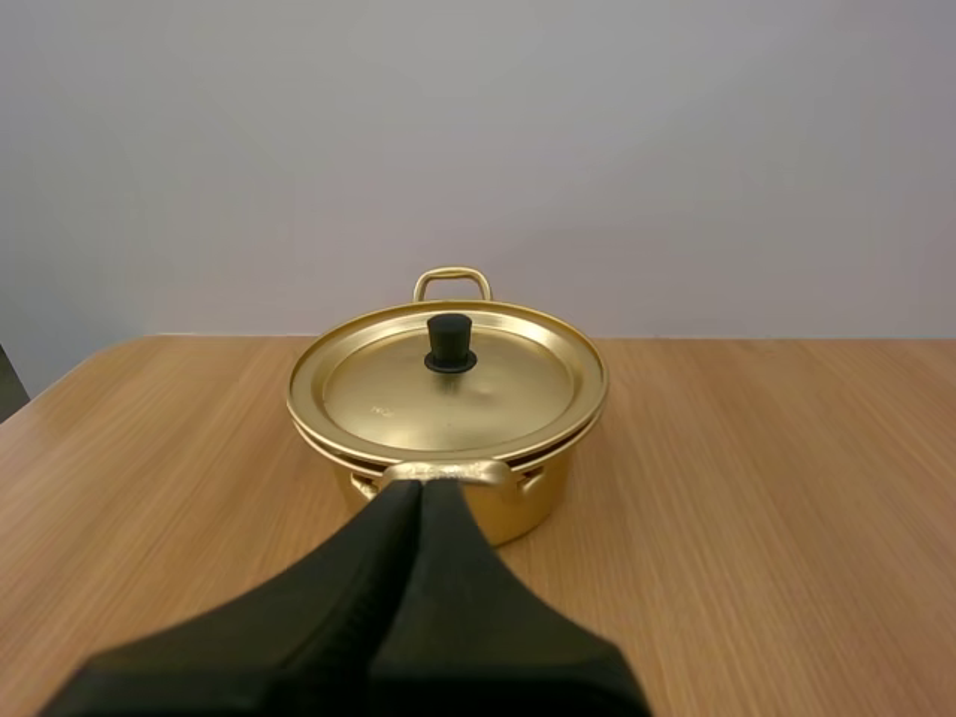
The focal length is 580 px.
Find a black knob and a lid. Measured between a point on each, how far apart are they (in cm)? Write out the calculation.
Black knob: at (450, 329), depth ≈ 29.1 cm
Lid: at (420, 380), depth ≈ 29.0 cm
Gap in the image plane ≈ 2.9 cm
Depth gap = 29.1 - 29.0 = 0.1 cm
Distance = sqrt(gap in the image plane^2 + depth gap^2) = sqrt(2.9^2 + 0.1^2) = 2.9 cm
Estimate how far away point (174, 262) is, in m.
0.475
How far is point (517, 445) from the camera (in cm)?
24.2
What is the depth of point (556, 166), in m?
0.426
